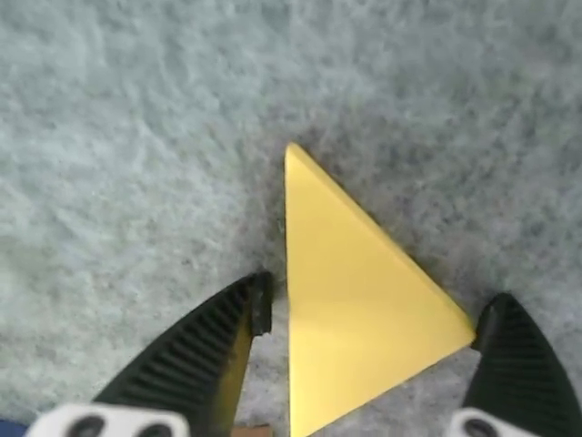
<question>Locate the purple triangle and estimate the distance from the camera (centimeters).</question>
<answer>I can't find the purple triangle in this picture.</answer>
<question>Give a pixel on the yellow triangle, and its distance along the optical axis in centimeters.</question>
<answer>(350, 300), 11.2 centimetres</answer>
